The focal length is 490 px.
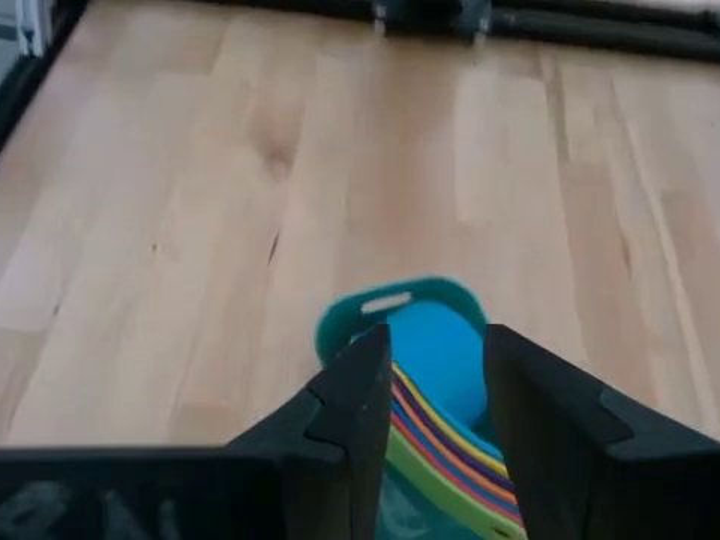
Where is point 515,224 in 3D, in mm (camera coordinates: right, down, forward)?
(132, -39, 398)

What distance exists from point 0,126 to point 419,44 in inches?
15.29

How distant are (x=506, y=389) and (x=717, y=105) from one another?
1.831 feet

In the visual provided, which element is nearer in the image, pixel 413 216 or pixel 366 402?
pixel 366 402

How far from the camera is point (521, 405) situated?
0.085 m

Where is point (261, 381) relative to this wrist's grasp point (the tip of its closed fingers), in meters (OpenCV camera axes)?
(-0.084, 0.057, 0.222)

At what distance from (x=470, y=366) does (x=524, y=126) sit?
0.288m

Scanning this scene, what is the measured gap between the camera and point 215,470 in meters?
0.034

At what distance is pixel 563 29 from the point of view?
0.501 meters

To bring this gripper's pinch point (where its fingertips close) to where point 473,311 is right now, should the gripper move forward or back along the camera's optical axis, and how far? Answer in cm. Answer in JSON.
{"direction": "forward", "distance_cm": 19.5}

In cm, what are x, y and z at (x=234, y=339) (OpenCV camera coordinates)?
(-8.6, 4.8, 34.4)

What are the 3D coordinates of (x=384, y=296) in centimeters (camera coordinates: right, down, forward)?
(1.7, 1.7, 30.8)

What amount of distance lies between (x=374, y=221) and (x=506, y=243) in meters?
0.110

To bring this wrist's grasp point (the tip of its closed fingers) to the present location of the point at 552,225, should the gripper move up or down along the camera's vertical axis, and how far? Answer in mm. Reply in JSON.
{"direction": "up", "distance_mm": 56}

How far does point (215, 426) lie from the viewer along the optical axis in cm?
31.6

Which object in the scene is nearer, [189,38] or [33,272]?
[33,272]

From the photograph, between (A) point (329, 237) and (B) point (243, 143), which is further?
(B) point (243, 143)

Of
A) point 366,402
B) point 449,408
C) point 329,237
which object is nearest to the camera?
point 366,402

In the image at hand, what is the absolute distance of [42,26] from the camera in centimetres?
46.6

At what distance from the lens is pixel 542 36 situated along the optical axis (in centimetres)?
50.8

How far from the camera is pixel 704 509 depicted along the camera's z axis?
0.042m

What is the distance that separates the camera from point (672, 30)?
20.11 inches

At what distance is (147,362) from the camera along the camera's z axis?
0.335 metres

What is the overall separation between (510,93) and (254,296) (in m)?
0.322

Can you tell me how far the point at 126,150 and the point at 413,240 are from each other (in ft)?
0.831

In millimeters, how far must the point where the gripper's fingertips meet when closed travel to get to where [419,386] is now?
144

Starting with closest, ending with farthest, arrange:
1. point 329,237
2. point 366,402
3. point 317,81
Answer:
point 366,402 < point 329,237 < point 317,81
